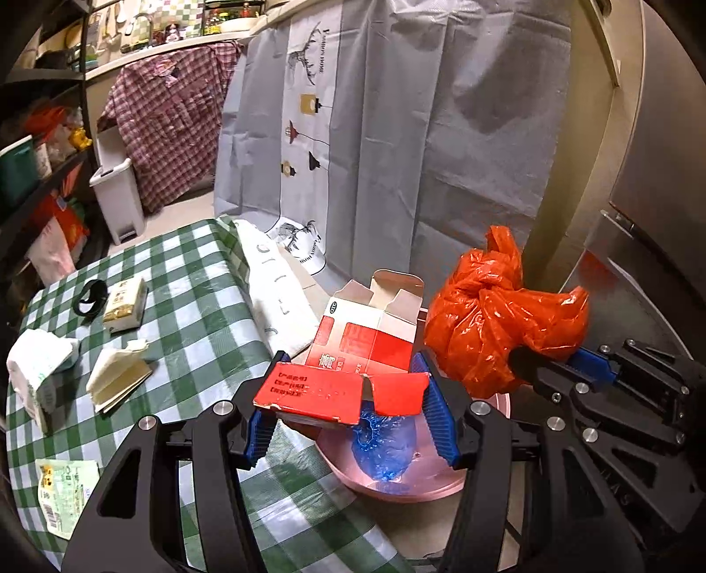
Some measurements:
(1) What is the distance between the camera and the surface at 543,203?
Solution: 24.7 cm
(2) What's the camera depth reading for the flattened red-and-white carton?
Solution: 13.7 cm
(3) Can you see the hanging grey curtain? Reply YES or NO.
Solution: YES
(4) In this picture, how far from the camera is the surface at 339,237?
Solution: 69.2 cm
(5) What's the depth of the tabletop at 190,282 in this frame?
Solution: 31.1 cm
